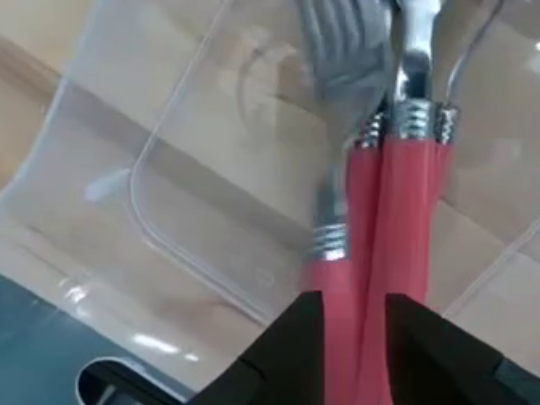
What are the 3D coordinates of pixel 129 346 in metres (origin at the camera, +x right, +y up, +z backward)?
(-0.060, -0.062, -0.227)

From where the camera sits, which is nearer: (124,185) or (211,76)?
(211,76)

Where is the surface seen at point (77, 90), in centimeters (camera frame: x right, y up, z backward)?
(-6.6, 3.9, -18.7)

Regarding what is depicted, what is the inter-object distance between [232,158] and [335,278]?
0.187 ft

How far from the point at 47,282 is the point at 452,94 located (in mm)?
177

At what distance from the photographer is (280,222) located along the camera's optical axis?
185 millimetres

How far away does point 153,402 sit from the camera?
23.2cm

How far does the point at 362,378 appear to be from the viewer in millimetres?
159

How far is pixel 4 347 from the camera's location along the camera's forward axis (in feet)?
0.749

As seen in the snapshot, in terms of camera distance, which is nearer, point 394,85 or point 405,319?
point 405,319

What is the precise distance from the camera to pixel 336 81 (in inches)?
6.03

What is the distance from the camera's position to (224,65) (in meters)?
0.170

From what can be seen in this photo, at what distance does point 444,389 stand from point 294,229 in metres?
0.117

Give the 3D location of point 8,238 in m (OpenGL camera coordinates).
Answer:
(-0.107, -0.015, -0.221)

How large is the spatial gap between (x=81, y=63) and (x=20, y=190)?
61 mm

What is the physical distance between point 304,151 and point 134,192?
0.067 metres

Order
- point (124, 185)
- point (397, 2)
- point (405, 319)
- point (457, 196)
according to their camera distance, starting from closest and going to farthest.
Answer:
1. point (405, 319)
2. point (397, 2)
3. point (457, 196)
4. point (124, 185)

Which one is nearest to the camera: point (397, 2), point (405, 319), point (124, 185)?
point (405, 319)

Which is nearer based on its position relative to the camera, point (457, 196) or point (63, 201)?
point (457, 196)

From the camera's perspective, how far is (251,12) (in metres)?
0.161

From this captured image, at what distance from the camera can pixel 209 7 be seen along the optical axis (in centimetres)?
16.4

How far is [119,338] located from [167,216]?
2.63 inches

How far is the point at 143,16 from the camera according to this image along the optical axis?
17.1 centimetres
